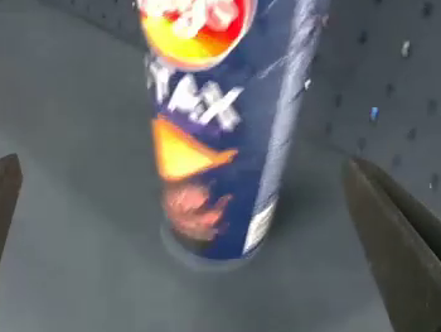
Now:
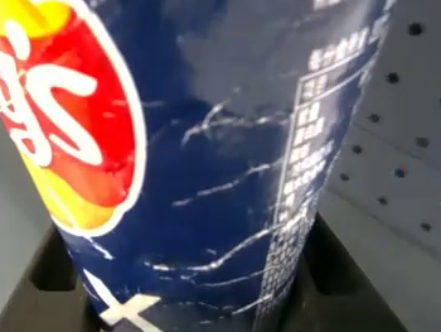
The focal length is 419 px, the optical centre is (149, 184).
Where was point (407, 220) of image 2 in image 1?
[347, 140]
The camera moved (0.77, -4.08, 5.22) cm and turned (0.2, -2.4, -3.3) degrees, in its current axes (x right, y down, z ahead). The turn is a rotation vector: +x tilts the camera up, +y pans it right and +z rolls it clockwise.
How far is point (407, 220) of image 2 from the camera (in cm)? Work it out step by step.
Same point in image 1: (347, 140)
Lens distortion: small
Corrected for the turn = (347, 140) rotated by (-0.2, 2.4, 3.3) degrees = (371, 153)
Shift in y = 153 − 220 = -67 px
Pixels from centre = 153 − 184 = -31 px
Depth = (focal length × move down − pixels from centre × move ahead) / shift = (419 × (-4.08) − (-31) × 5.22) / (-67) = (-1709.52 − (-161.82)) / (-67) = -1547.7 / (-67) = 23.1 cm
